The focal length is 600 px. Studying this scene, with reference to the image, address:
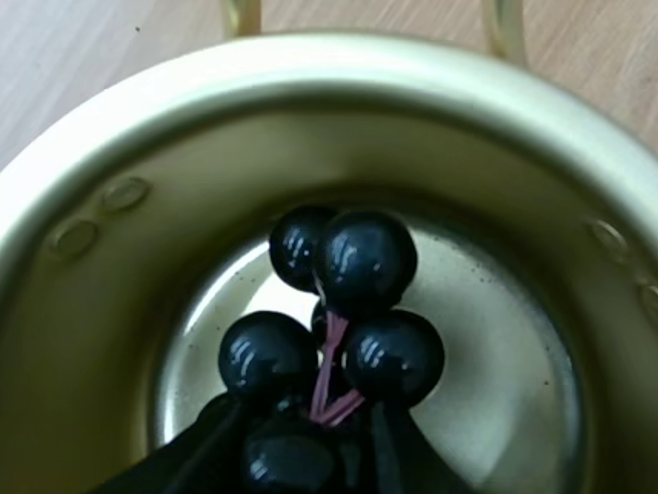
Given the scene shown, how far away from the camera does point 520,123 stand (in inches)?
3.85

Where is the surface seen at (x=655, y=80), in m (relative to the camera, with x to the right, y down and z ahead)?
(0.094, -0.048, 0.164)

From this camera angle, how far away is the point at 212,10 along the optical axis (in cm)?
19.4

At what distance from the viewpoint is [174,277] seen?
167mm

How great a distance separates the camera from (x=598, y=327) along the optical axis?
136 mm

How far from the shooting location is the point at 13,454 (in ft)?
0.450

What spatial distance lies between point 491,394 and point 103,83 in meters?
0.154

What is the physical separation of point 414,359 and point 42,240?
0.255ft

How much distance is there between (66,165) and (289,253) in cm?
4.9

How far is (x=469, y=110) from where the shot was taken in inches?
3.96

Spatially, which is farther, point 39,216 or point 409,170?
point 409,170

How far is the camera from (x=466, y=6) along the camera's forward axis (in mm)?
177

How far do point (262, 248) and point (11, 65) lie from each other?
0.356ft

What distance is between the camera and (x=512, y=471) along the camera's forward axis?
15.9 cm

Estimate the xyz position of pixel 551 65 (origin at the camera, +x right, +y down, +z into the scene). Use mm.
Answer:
(65, -53, 170)

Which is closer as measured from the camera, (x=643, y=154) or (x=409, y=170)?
(x=643, y=154)

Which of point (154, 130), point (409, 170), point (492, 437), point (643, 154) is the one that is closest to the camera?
point (643, 154)

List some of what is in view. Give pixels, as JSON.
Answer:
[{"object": "grapes", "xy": [340, 308]}]
